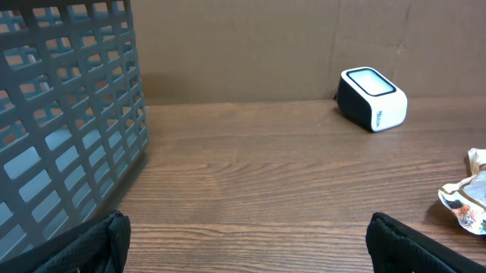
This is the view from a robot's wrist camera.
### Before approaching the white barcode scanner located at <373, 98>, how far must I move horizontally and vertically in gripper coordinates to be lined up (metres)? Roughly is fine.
To center the white barcode scanner located at <373, 98> on the tool axis, the gripper moves 0.24 metres to the right and 0.06 metres down.

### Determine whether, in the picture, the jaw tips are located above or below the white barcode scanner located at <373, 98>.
The jaw tips appear below the white barcode scanner located at <373, 98> in the picture.

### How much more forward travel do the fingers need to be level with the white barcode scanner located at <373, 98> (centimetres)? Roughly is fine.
Depth-wise, along the approach, the white barcode scanner located at <373, 98> lies in front of the fingers by 36 centimetres.

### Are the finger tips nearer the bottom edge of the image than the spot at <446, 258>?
No.

